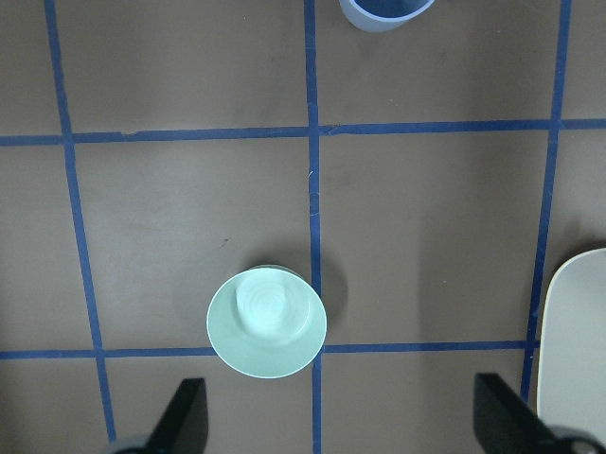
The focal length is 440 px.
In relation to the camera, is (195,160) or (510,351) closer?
(195,160)

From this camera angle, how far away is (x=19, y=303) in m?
0.48

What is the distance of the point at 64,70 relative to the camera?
1.376 feet

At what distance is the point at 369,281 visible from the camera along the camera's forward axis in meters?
0.47

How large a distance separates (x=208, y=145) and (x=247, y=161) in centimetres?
4.1

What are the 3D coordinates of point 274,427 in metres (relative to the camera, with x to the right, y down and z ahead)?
(-0.036, 0.235, 0.514)

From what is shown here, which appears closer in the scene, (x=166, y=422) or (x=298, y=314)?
(x=166, y=422)

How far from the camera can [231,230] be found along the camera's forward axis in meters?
0.46

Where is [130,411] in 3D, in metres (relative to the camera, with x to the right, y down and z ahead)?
(-0.203, 0.215, 0.510)

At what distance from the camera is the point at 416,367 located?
1.617ft

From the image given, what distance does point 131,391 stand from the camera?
503 millimetres

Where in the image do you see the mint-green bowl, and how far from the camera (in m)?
[267,323], 0.480 m

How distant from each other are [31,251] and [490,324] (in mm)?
497

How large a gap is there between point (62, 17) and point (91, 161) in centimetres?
13.4

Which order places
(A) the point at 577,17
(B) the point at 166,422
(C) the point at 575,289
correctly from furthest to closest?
(C) the point at 575,289
(A) the point at 577,17
(B) the point at 166,422

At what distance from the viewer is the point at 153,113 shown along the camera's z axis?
429 mm

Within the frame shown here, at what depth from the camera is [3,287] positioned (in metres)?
0.47

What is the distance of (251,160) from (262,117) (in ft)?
0.14
